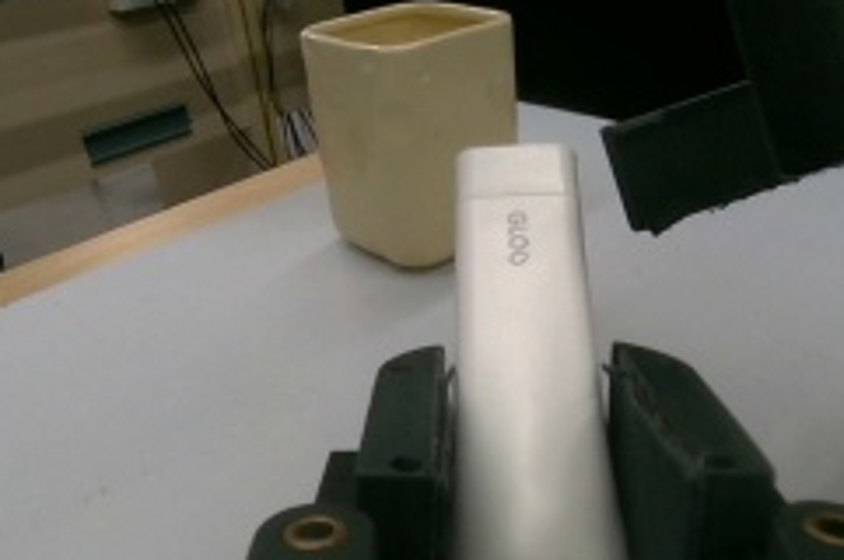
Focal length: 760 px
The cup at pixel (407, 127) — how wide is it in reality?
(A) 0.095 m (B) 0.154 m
(A)
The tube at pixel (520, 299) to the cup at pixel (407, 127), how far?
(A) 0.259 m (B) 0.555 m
(A)
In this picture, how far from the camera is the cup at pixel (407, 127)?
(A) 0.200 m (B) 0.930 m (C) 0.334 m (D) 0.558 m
(C)
